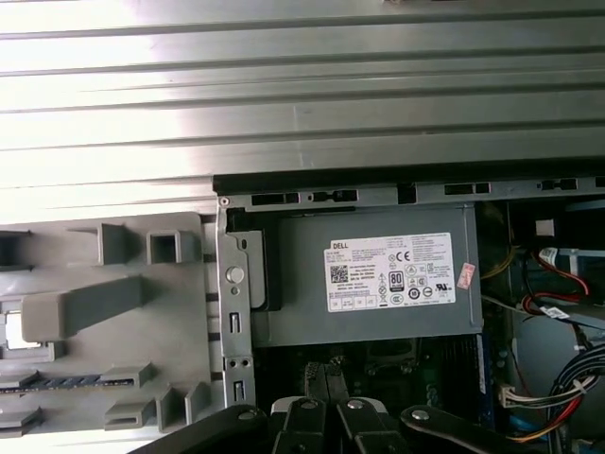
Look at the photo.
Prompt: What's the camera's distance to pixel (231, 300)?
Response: 0.210 m, roughly.

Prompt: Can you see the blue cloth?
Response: no

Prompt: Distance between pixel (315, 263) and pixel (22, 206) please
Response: Around 0.337 m, point to point.

